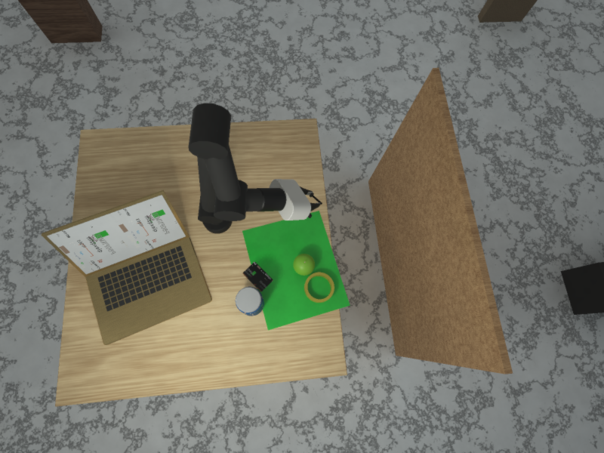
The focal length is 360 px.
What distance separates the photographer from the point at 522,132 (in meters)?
2.14

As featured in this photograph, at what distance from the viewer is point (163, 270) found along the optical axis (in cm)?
112.9

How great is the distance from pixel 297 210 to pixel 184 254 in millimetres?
464

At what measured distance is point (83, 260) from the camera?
1.07 meters

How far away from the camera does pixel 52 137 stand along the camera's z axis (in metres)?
1.96

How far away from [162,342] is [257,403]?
75.0 centimetres

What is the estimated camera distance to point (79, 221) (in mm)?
975

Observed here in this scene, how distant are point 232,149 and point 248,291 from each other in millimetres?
543

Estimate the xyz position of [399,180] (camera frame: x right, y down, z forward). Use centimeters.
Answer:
(40.8, -19.4, 150.6)

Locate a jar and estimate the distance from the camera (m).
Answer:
[249,301], 0.990 m

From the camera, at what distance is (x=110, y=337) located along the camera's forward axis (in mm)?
1064

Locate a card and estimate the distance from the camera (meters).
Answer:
[257,276], 1.150 meters

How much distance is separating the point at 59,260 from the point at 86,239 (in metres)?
0.95

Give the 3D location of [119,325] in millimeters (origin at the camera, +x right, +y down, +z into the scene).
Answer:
(-543, 296, 1075)

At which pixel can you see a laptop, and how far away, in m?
(134,265), 1.129 m

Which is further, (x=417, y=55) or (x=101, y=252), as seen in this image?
(x=417, y=55)

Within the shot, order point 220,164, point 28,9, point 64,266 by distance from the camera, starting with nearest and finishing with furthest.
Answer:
point 220,164
point 64,266
point 28,9

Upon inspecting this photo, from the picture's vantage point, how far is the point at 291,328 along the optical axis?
1.11 metres

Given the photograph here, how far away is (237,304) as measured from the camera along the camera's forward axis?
3.233 ft
